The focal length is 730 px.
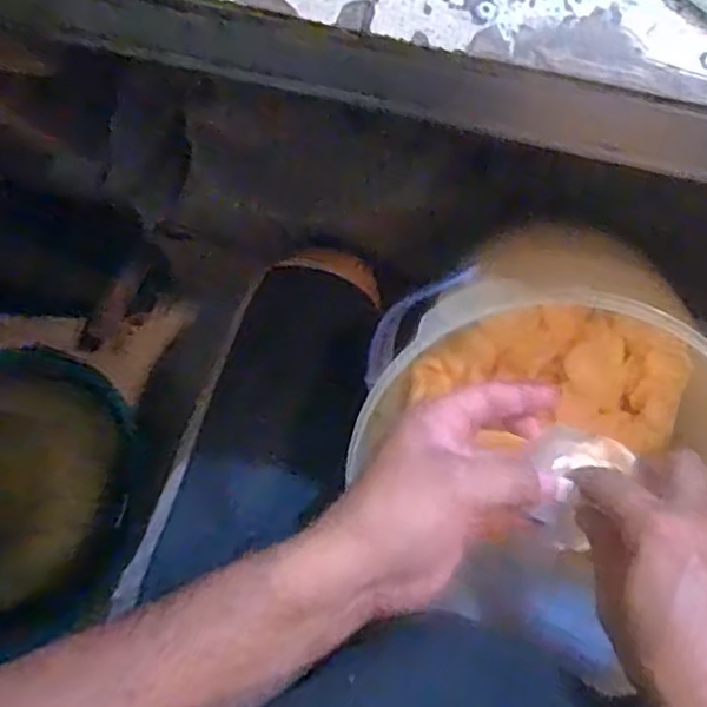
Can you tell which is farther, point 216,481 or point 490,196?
point 490,196

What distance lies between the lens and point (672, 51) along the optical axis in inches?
10.96

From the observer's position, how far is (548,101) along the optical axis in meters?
0.48

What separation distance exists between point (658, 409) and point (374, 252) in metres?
0.27

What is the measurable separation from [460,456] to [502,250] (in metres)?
0.26

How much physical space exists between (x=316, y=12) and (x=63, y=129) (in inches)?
19.46

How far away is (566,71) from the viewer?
0.29m

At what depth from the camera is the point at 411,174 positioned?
2.027 feet

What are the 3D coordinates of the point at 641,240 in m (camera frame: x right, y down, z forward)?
(0.270, -0.103, 0.648)

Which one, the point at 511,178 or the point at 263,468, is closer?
the point at 263,468

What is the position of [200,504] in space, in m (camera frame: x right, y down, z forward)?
(-0.095, 0.094, 0.559)

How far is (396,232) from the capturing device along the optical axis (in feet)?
2.08

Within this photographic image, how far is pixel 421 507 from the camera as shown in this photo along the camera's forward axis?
0.37m

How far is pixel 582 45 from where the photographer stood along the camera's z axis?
0.937 feet

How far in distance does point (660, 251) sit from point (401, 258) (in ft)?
0.80

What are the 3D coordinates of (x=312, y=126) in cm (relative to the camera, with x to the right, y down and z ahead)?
(-3.4, -19.4, 61.8)

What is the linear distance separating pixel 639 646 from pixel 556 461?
11.0cm

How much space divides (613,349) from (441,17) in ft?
1.22

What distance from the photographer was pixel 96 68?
0.71m

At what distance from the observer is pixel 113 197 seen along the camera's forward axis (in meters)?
0.81
